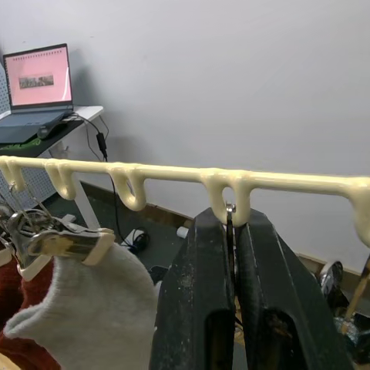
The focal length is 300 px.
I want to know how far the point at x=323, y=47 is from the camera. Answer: 66.3 cm
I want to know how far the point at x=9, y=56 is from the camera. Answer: 117.6 cm
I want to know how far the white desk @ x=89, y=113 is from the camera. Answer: 104.9 cm
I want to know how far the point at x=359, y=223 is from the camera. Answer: 7.4 cm
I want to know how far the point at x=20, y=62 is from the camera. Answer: 115.2 cm
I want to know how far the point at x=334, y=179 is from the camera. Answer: 7.3 cm
